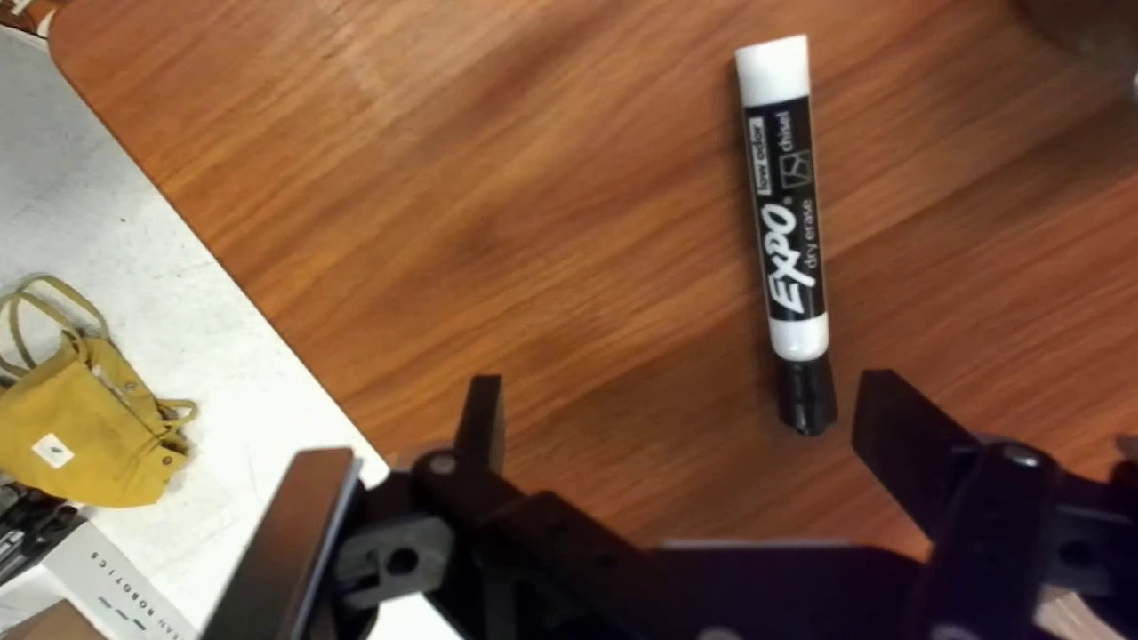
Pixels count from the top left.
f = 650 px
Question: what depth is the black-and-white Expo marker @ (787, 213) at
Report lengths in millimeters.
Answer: Approx. 189 millimeters

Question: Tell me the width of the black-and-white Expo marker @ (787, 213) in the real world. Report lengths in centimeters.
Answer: Approx. 1.7 centimeters

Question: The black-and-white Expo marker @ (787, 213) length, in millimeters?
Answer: Approx. 123 millimeters

